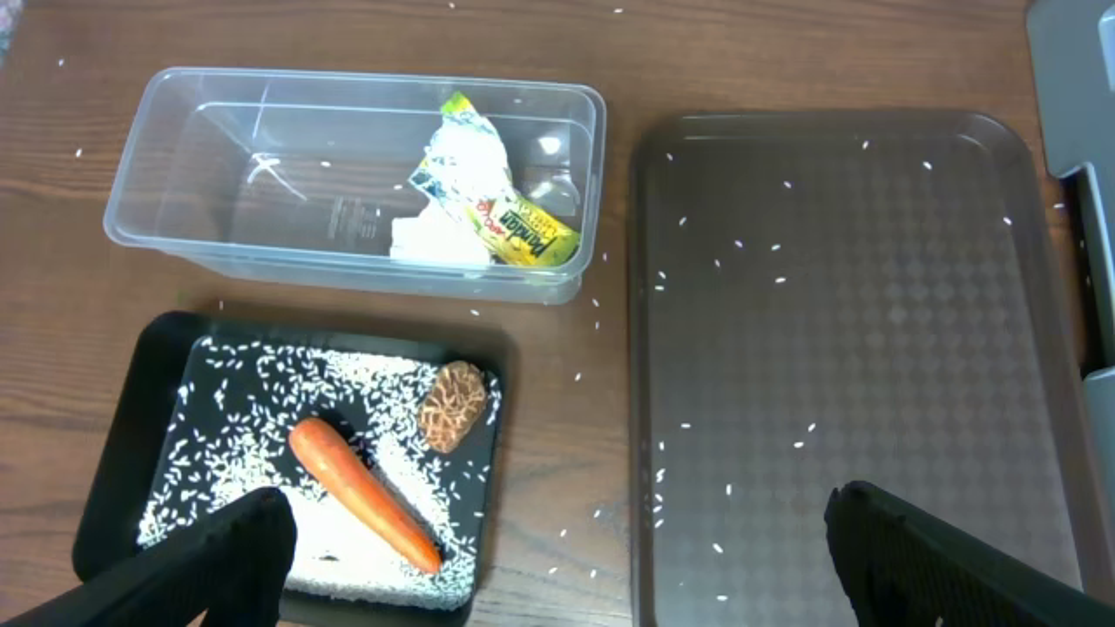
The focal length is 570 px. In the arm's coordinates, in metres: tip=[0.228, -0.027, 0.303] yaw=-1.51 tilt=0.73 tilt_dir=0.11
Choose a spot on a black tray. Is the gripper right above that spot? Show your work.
Black tray: at (145, 410)
Going straight down, the gripper lands at: (579, 482)
Gap right in the picture ≈ -0.315 m
Gap up in the picture ≈ 0.045 m
Picture right, in the arm's axes = (cos(yaw), sin(yaw)) = (cos(-1.51), sin(-1.51)) = (0.061, -0.998)
Picture up, in the arm's axes = (-sin(yaw), cos(yaw)) = (0.998, 0.061)
Move = gap right × picture right + gap up × picture up = -0.315 × (0.061, -0.998) + 0.045 × (0.998, 0.061) = (0.026, 0.317) m
Target = tip + move = (0.228, -0.027) + (0.026, 0.317) = (0.254, 0.290) m
Length of the move = √(0.026² + 0.317²) = 0.318 m
Lined up (within 0.02 m)? 0.318 ≥ 0.02, so no
